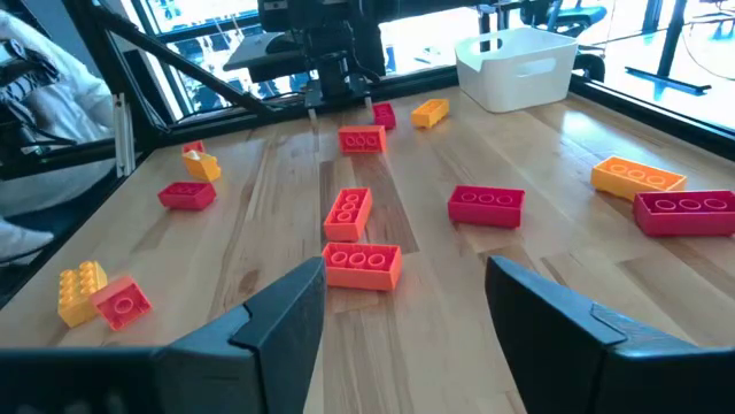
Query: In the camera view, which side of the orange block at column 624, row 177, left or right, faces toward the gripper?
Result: left
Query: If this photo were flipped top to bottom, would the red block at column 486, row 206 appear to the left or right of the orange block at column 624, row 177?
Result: left
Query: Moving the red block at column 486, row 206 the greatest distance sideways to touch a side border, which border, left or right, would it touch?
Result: left
